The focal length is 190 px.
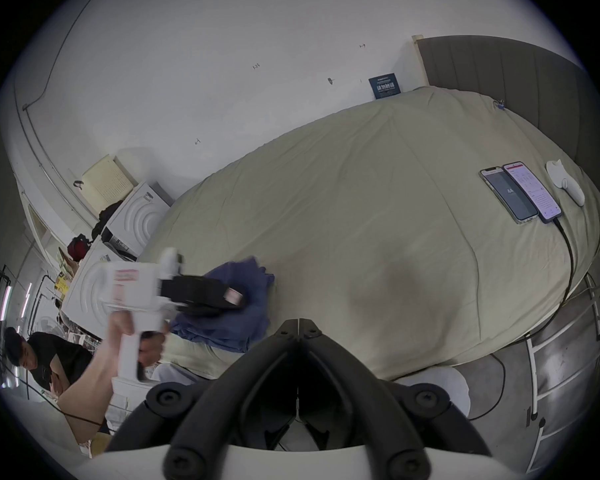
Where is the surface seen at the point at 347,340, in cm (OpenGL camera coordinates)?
(6.2, -13.0, -21.8)

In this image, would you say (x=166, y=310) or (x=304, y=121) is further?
(x=304, y=121)

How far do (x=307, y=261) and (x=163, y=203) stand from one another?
65.42 inches

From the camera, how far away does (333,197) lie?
40.3 centimetres

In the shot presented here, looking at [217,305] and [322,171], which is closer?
[217,305]

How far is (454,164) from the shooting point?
0.982 ft

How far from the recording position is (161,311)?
187 mm

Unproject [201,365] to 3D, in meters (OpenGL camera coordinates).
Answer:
(-0.209, -0.269, -0.307)

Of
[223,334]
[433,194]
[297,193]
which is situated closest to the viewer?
[223,334]

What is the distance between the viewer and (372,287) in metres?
0.25

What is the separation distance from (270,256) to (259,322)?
5.98 inches

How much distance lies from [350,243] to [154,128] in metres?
1.66

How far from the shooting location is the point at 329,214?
375 millimetres

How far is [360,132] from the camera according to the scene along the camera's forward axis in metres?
0.56

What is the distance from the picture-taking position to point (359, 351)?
0.659ft

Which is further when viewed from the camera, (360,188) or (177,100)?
(177,100)

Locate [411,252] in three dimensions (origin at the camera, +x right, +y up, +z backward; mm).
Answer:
(167, -18, -249)

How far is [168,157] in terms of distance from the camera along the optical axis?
3.998 feet

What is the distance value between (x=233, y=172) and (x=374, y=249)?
0.91m

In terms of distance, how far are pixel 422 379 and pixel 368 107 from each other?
102.2cm

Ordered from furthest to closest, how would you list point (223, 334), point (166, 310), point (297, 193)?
point (297, 193) > point (223, 334) > point (166, 310)

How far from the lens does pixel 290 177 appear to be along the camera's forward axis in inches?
21.81

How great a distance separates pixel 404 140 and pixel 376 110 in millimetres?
373
